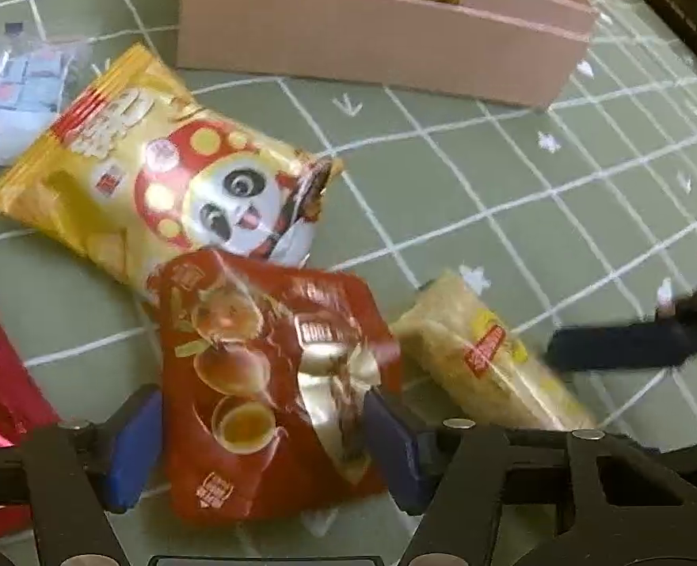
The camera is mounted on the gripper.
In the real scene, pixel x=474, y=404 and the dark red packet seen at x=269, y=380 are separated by 7.1 centimeters, point to point.
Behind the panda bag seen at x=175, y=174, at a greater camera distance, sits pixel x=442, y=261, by 5.4 centimeters.
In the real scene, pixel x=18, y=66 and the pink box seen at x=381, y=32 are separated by 15.7 centimeters, point to point.
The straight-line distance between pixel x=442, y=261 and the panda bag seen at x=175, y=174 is 10.8 centimeters.
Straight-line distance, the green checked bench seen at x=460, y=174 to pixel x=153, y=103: 13.8 centimeters.
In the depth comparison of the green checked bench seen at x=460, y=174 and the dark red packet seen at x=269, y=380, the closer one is the dark red packet.
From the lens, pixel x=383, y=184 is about 24.2 centimeters away.
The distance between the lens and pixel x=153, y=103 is 18.4 centimeters.
